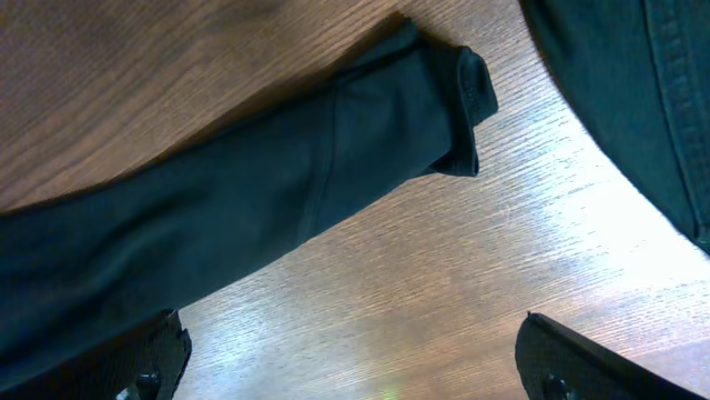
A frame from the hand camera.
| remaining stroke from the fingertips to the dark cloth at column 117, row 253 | 13.3 centimeters. |
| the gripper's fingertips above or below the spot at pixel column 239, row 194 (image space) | Below. |
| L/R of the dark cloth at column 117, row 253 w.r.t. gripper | Left. |
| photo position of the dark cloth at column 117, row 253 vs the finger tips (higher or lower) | Higher. |
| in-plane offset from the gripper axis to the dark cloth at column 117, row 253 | Left: 16.1 centimeters, down: 6.4 centimeters. |
